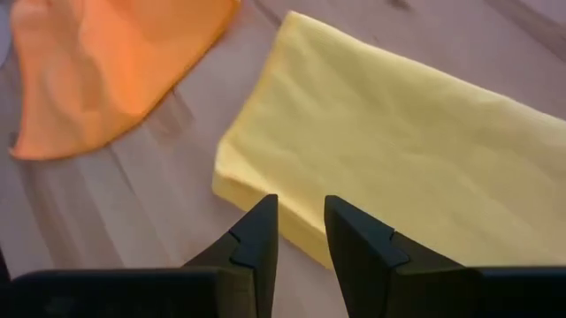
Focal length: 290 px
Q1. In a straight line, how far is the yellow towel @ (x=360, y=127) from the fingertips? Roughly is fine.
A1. 106 millimeters

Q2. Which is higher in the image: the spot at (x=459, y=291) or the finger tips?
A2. the finger tips

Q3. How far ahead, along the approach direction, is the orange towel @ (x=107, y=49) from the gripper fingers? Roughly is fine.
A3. 190 millimeters

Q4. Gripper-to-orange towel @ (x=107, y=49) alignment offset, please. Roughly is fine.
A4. left: 175 millimeters, up: 57 millimeters

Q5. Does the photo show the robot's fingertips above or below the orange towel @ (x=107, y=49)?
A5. below

